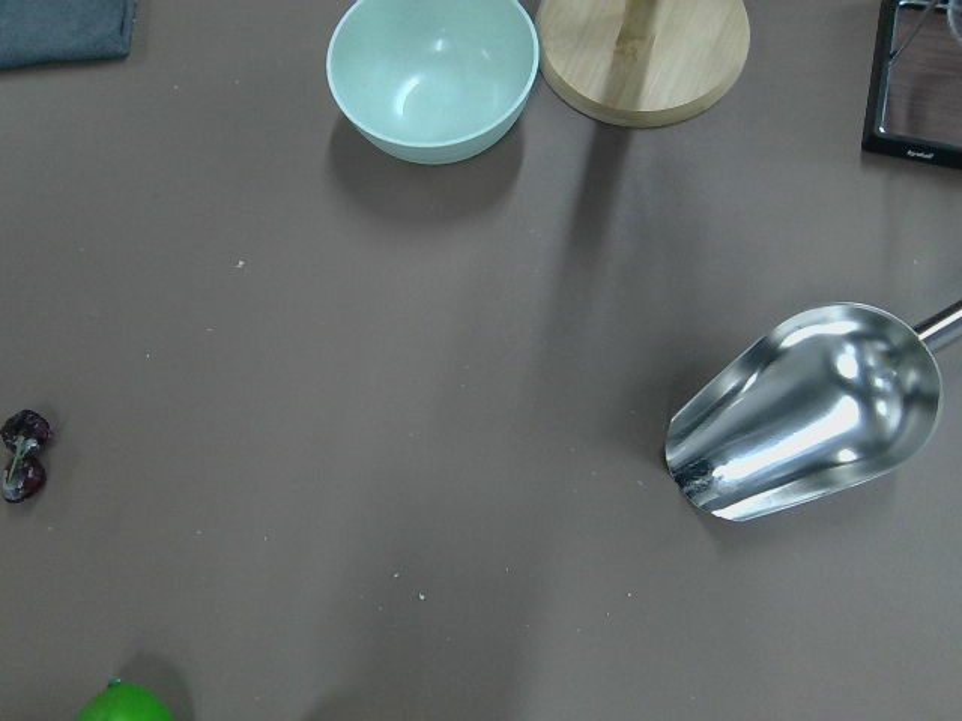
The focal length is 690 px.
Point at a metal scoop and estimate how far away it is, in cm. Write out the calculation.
Position in the image: (804, 412)
Opposite edges: (664, 456), (935, 361)
Size in the image = √((935 - 664)² + (456 - 361)²) = 287 px
Real size ≈ 15.1 cm
Depth = focal length × real size / size in the image = 690 × 15.1 / 287 = 36.3 cm
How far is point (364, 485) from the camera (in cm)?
42.1
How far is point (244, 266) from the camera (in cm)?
46.9
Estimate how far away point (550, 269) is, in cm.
45.4
